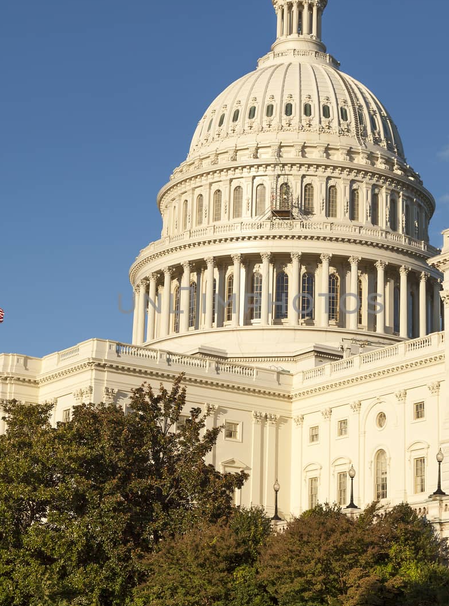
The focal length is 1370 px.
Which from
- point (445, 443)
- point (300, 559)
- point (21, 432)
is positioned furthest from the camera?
point (445, 443)

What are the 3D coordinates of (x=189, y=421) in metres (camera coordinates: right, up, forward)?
(-1.61, -5.54, 64.02)

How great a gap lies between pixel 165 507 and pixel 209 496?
200 cm

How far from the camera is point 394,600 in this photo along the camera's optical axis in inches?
1932

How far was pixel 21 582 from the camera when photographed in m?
54.4

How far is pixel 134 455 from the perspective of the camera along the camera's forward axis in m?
60.4

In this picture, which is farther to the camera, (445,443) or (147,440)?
(445,443)

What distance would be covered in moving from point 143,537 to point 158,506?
169 cm

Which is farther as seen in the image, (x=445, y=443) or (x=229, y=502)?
(x=445, y=443)

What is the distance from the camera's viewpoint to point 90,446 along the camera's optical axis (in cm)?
5909

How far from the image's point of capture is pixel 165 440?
62067 mm

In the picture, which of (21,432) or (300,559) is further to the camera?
(21,432)

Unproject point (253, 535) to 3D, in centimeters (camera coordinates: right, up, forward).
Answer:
(118, -954, 5632)

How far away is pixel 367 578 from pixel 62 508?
14.8 metres

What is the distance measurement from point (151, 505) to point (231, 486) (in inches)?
173

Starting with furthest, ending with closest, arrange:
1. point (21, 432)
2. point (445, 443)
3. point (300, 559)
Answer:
point (445, 443) > point (21, 432) > point (300, 559)

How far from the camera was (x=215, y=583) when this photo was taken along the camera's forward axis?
5310 cm

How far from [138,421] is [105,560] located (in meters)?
7.38

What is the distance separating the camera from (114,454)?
2323 inches

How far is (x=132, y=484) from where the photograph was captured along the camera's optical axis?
5825 centimetres

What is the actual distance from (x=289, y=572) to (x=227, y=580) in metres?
3.63

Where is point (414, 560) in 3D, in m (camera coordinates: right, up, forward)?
(7.18, -9.71, 51.68)

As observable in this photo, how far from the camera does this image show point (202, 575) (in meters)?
53.2
